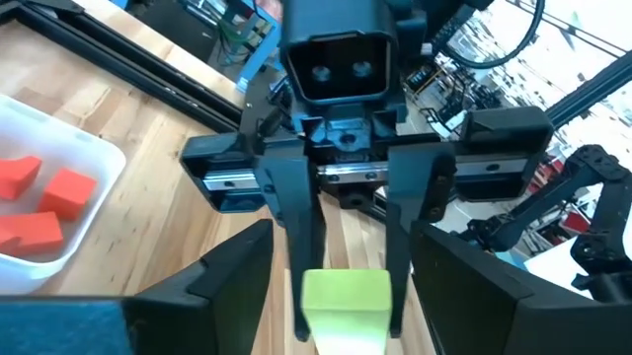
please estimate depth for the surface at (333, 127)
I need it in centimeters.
~18.0 cm

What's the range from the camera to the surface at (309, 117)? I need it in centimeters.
~18.4 cm

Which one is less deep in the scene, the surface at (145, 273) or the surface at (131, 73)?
the surface at (145, 273)

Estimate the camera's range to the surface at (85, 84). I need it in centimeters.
~39.9 cm

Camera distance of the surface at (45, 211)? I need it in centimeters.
~27.2 cm

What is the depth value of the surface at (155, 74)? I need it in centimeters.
~49.5 cm

